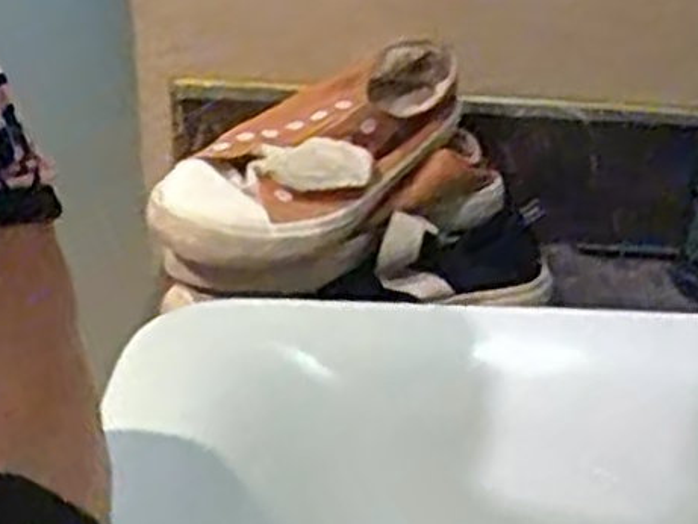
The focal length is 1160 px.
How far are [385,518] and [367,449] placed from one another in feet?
0.104

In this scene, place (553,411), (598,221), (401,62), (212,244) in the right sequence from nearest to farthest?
(553,411) → (212,244) → (401,62) → (598,221)

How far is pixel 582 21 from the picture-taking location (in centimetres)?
77.9

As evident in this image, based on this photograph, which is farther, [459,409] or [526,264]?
[526,264]

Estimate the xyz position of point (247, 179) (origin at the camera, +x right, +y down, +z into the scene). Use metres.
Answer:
(-0.053, -0.044, 0.624)

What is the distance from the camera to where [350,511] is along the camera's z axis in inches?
19.83

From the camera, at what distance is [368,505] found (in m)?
0.506

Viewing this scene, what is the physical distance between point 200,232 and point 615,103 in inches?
11.93

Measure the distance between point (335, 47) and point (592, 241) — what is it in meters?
0.216

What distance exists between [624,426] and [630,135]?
0.965ft

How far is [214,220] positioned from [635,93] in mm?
305

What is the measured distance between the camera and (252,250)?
1.942 ft

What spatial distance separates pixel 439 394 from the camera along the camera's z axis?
0.520 meters

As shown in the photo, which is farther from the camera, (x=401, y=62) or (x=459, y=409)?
(x=401, y=62)

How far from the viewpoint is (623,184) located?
75.3cm

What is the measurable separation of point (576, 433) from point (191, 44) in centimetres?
38.2

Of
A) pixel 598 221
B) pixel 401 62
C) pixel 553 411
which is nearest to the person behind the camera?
pixel 553 411

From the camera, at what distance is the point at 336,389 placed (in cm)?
52.3

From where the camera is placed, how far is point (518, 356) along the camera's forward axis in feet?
1.698

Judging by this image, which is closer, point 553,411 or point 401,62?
point 553,411

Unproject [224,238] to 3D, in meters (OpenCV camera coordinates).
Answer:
(-0.062, -0.012, 0.595)

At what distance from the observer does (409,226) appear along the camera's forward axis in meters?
0.642

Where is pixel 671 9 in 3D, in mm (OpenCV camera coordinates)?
(207, -162, 739)
